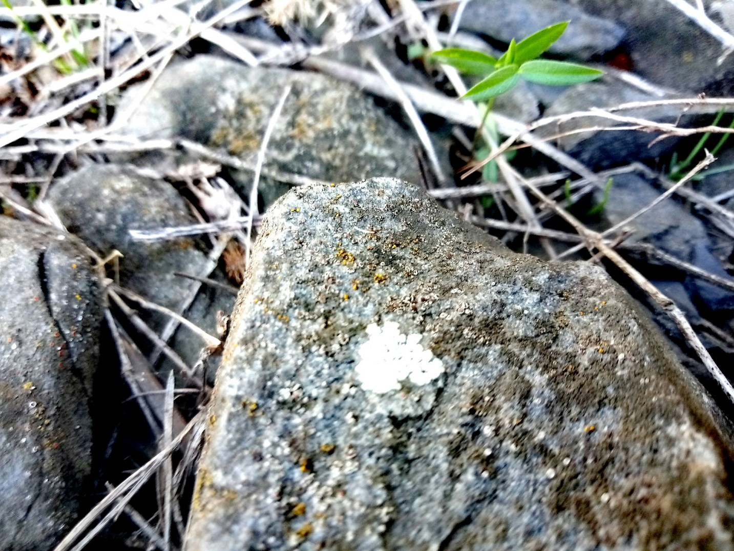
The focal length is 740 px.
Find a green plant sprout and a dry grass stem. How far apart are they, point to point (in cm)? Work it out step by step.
Green plant sprout: pixel (512, 74), depth: about 18.4 cm
Dry grass stem: pixel (170, 314), depth: about 19.0 cm
Offset in the image plane: about 10.5 cm
Depth offset = 19.0 - 18.4 = 0.6 cm
Distance = sqrt(offset in the image plane^2 + depth offset^2) = sqrt(10.5^2 + 0.6^2) = 10.5 cm
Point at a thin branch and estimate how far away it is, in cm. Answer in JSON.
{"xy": [407, 109], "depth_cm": 22.5}
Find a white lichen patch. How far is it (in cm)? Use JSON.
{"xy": [394, 359], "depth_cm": 14.0}
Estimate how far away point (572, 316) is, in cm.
15.0
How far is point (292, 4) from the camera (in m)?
0.23
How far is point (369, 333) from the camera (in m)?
0.14
